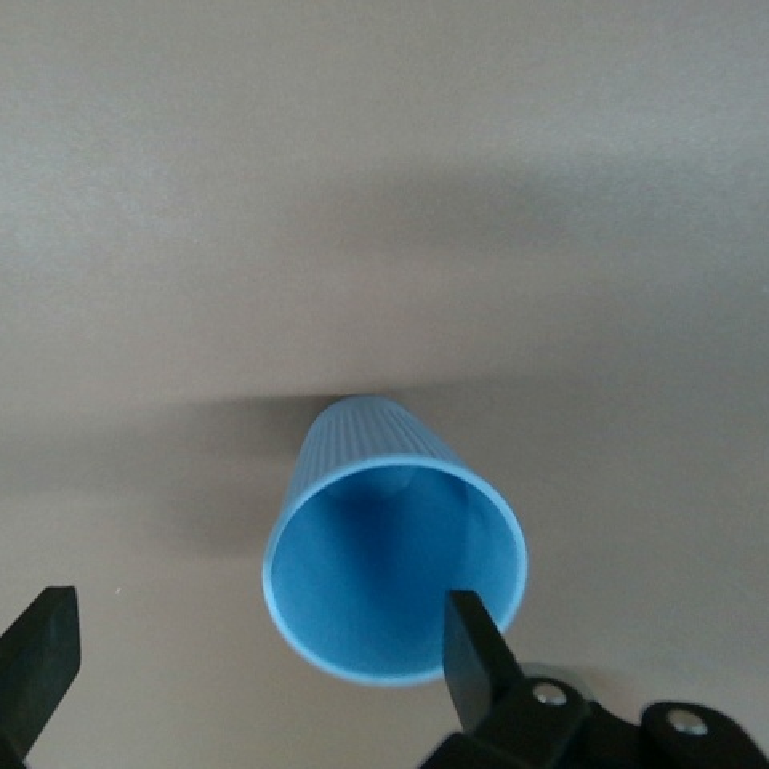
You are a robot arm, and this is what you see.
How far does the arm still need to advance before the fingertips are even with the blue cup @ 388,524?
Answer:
0.12 m
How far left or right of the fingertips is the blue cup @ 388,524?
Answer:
0.05 m to the right
